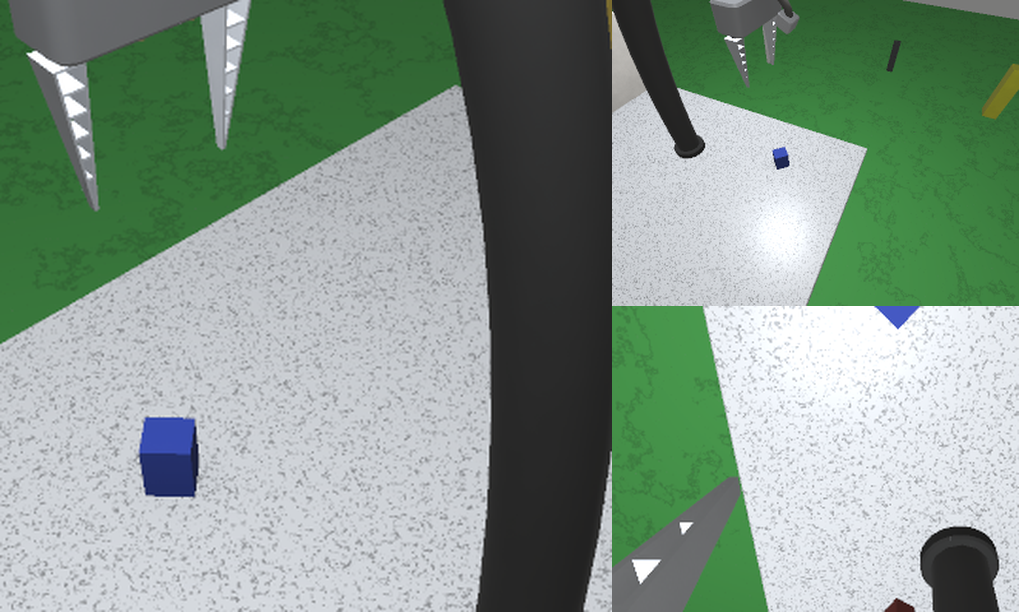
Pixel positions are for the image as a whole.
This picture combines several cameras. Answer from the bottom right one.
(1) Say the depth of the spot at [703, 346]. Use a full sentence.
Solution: The z-distance from the camera to the spot at [703, 346] is 134.0 cm.
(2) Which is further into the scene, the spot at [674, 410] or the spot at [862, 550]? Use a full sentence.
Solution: Of the spot at [674, 410] and the spot at [862, 550], the one with the larger depth is the spot at [674, 410].
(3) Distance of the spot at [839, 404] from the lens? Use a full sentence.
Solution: The z-distance from the camera to the spot at [839, 404] is 45.6 cm.
